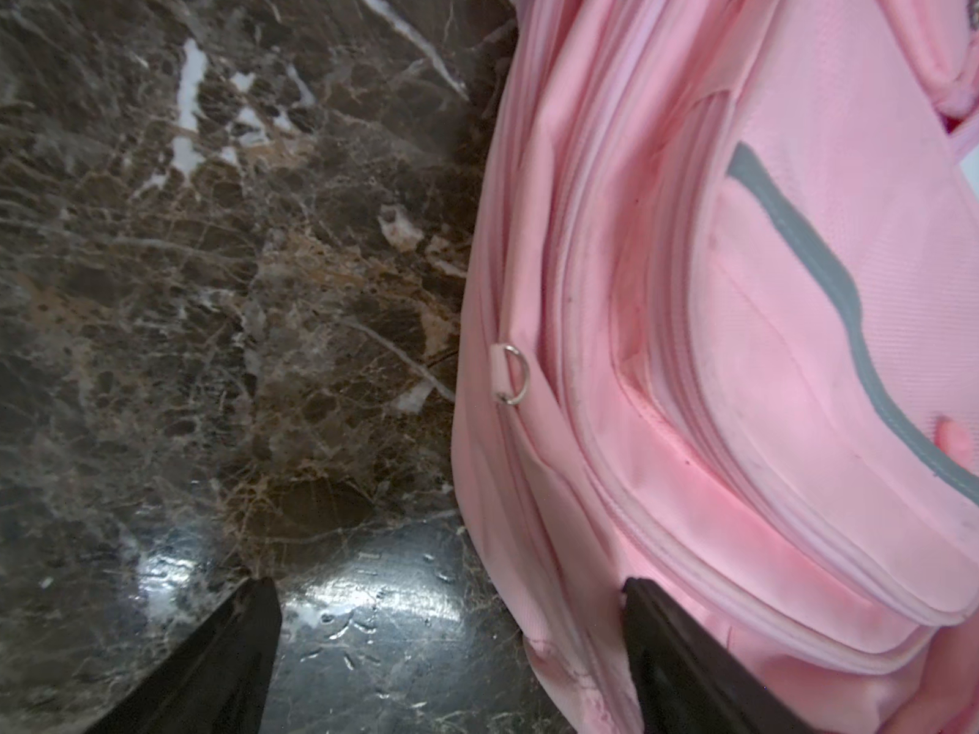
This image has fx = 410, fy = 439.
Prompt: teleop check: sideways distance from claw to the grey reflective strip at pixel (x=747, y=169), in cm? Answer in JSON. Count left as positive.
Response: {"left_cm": -7.6}

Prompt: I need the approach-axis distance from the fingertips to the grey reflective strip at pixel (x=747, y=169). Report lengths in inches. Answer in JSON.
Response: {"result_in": 2.1}

